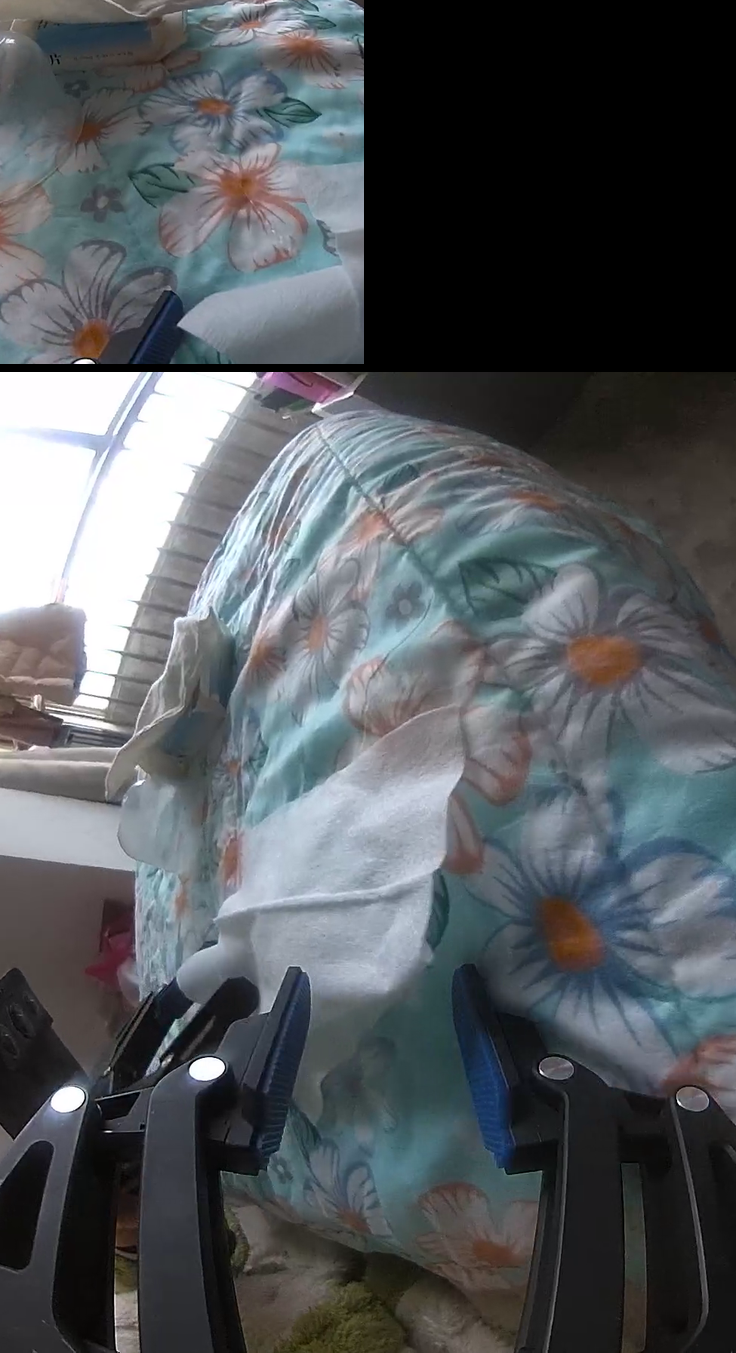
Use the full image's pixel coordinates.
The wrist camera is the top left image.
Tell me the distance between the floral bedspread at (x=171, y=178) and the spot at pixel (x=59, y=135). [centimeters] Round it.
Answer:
about 7 centimetres
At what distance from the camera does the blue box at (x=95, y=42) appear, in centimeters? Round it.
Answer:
about 21 centimetres
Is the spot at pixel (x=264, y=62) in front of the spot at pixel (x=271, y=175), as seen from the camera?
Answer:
no
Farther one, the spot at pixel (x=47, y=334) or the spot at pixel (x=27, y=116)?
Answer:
the spot at pixel (x=27, y=116)
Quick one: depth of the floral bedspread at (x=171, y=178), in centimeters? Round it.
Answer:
about 15 centimetres
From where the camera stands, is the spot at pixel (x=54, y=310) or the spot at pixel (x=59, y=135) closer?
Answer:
the spot at pixel (x=54, y=310)
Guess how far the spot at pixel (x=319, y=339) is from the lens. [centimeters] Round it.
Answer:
about 10 centimetres
